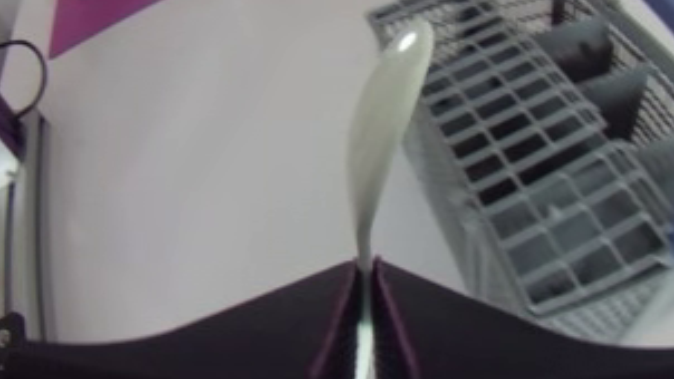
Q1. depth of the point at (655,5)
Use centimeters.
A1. about 12.6 cm

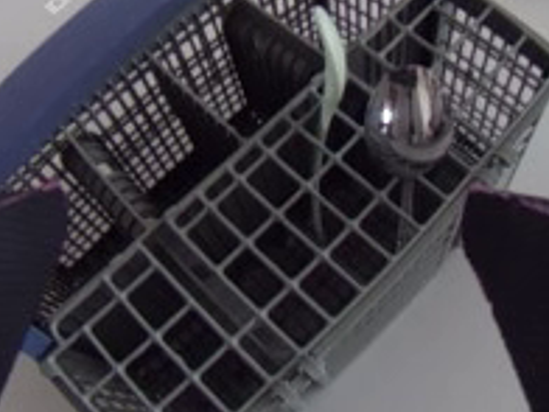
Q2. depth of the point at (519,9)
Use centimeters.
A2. about 38.1 cm

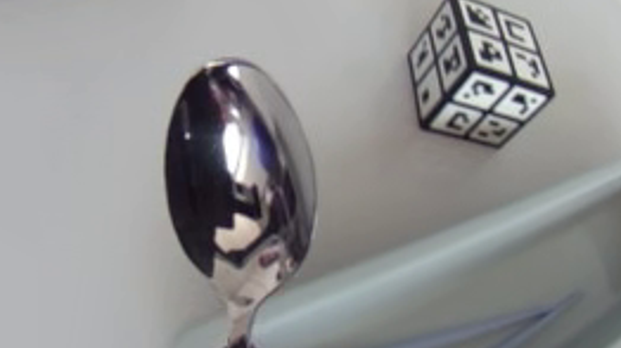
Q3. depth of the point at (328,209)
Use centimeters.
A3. about 26.8 cm

